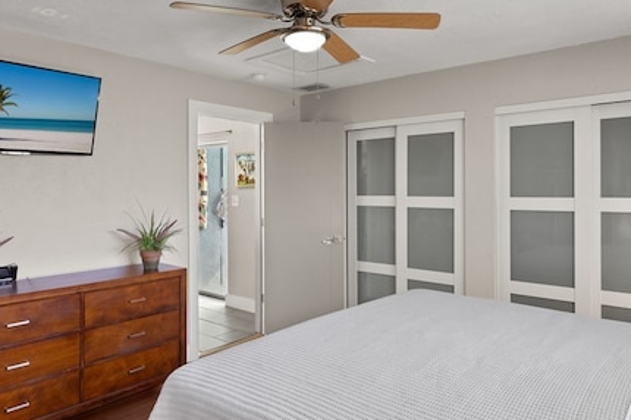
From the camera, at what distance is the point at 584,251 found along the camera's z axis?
3429 mm

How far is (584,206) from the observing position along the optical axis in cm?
341

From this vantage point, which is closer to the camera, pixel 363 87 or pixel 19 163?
pixel 19 163

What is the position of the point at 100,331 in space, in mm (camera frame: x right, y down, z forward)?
(-1357, 759, 2965)

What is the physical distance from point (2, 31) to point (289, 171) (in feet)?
8.25

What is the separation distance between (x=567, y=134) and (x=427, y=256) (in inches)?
60.0

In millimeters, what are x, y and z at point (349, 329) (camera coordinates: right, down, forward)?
(167, 581, 2319)

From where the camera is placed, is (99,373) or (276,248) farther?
(276,248)

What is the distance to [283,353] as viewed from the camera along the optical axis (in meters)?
1.98

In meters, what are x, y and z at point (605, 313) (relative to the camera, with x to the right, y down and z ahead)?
(2.07, 0.73, 3.41)

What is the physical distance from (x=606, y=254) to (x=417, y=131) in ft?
5.84

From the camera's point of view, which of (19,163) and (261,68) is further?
(261,68)

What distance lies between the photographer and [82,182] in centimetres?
327

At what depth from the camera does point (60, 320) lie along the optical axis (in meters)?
2.77

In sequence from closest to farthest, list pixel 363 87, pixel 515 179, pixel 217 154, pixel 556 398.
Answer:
pixel 556 398, pixel 515 179, pixel 363 87, pixel 217 154

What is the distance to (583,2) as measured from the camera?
99.3 inches

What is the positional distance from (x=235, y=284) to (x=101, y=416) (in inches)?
111

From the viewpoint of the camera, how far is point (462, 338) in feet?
7.22

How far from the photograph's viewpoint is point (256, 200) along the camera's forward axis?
5.01m

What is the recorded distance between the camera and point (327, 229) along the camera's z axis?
4.51 metres

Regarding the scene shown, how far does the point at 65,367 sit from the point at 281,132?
2672 millimetres

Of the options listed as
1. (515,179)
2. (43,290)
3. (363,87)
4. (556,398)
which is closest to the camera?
(556,398)

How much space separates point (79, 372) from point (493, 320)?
243 cm
